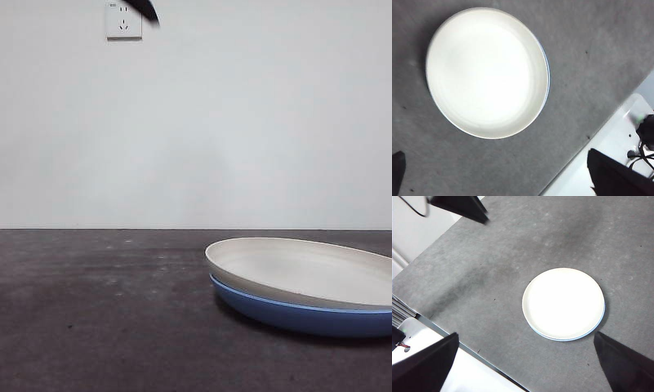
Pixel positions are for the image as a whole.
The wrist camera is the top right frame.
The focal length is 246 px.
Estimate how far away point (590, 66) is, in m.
0.481
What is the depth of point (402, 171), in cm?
12.1
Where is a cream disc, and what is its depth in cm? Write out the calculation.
Location: (487, 72)
Opposite edges: (440, 26), (534, 120)
Size in the image = √((534 - 440)² + (120 - 26)²) = 133 px
Actual size ≈ 20.7 cm
Depth = focal length × actual size / size in the image = 246 × 20.7 / 133 = 38.3 cm
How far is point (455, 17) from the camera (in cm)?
36.8
